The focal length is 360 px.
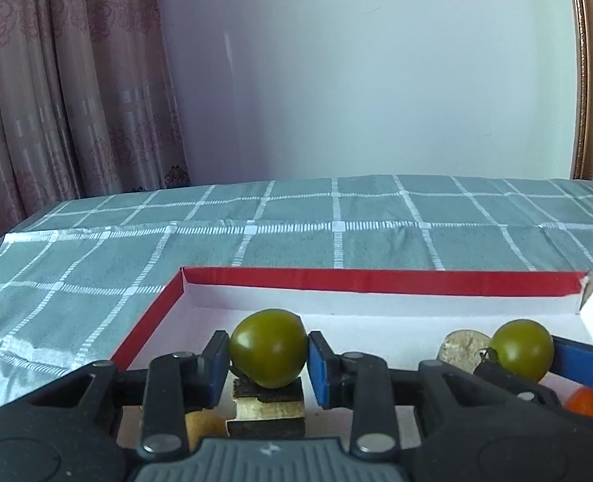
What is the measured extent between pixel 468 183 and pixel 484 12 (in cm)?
62.7

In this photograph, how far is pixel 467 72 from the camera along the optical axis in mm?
830

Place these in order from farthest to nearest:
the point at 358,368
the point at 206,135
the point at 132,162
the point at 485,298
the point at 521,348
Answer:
the point at 206,135, the point at 132,162, the point at 485,298, the point at 521,348, the point at 358,368

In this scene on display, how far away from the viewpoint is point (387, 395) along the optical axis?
0.078 metres

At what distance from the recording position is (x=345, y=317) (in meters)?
0.245

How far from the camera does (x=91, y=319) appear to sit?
0.262 metres

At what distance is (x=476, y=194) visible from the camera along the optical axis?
1.451ft

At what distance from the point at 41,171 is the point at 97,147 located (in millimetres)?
189

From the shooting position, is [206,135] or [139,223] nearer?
[139,223]

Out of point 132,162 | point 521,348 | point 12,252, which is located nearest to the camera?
point 521,348

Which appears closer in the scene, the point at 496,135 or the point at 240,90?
the point at 496,135

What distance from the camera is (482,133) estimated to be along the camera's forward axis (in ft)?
2.920

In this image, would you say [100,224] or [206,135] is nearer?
[100,224]

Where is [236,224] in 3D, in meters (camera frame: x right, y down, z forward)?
(-0.064, -0.018, 0.386)

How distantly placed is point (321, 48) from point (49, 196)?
2.649ft

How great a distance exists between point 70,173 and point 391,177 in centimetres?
77.3

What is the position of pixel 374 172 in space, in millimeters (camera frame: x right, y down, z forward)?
(231, -202, 1049)

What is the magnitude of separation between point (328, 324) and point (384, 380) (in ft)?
0.511

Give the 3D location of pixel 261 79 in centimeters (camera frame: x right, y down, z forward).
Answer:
(-10.0, -48.5, 101.8)

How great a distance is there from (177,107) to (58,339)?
41.99 inches

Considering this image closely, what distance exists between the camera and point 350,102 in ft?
3.206

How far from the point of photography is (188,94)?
110.4 centimetres

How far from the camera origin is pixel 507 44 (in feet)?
2.459
